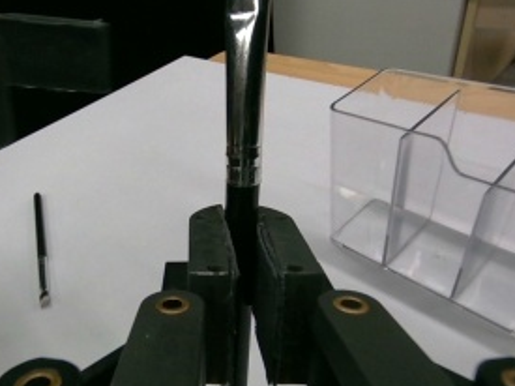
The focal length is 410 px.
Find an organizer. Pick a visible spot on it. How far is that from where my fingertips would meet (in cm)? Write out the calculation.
Where the fingertips would meet: at (235, 246), depth: about 11.2 cm
Organizer: at (467, 158), depth: about 23.4 cm
Forward = object depth - fingertip depth = 23.4 - 11.2 = 12.2 cm
Right of the fingertips: about 14.5 cm
Down from the fingertips: about -4.2 cm
Distance = sqrt(forward^2 + right^2 + down^2) = sqrt(12.2^2 + 14.5^2 + (-4.2)^2) = 19.4 cm
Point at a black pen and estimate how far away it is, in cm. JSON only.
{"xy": [36, 195], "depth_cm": 39.2}
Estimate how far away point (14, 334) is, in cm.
27.2
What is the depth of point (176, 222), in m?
0.329
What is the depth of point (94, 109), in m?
0.534
